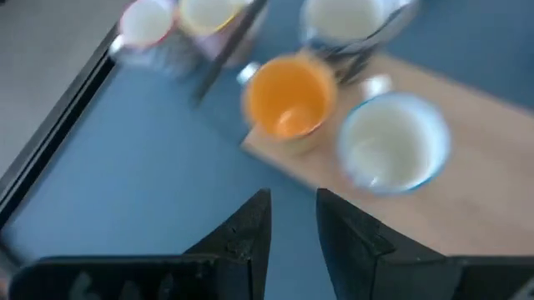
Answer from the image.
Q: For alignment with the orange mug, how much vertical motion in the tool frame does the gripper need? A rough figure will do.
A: up: 2 cm
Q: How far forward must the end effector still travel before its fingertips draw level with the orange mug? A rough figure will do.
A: about 17 cm
